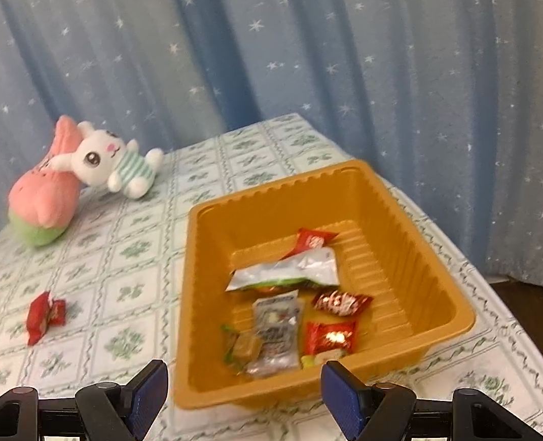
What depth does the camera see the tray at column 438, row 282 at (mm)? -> 260 mm
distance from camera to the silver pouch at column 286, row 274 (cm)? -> 36.9 cm
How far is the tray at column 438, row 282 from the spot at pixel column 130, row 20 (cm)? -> 82.4 cm
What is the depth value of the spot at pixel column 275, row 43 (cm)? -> 79.2 cm
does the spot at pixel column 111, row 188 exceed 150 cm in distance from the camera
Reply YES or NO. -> NO
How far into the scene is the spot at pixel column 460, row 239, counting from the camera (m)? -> 0.999 m
